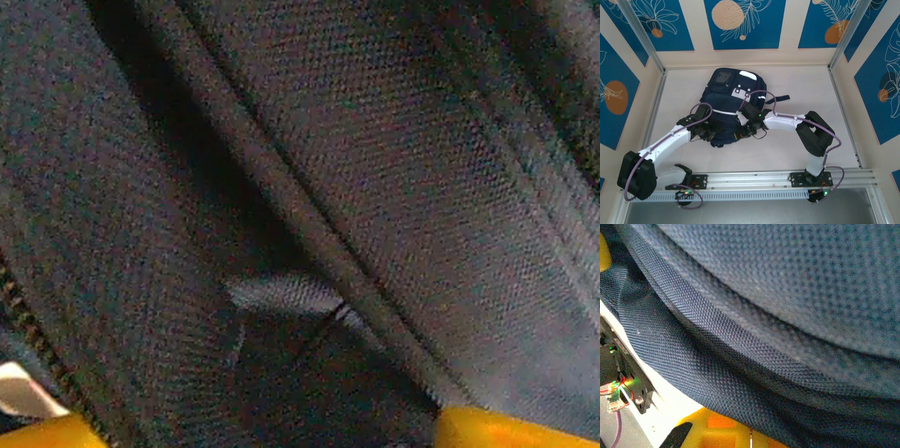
is the camera less than 11 cm away from pixel x=232, y=186
Answer in JSON.
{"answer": true}
Guess how far pixel x=412, y=272 is from the lens. In centimeters, please. Round it. Answer in JSON.
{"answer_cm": 9}
How far is pixel x=327, y=309 located from pixel x=349, y=47 in centimeters? Round it. Answer in JSON.
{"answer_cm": 4}
